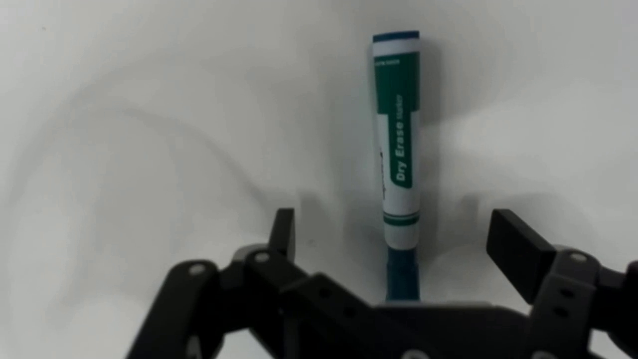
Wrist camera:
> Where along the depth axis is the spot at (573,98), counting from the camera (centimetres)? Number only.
15.9
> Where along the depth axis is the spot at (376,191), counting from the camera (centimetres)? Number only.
18.0
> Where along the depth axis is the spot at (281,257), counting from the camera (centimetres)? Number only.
11.7
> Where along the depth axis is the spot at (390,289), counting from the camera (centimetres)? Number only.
18.1
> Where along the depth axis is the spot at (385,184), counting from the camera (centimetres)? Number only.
16.0
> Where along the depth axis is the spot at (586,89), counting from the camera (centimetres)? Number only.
15.7
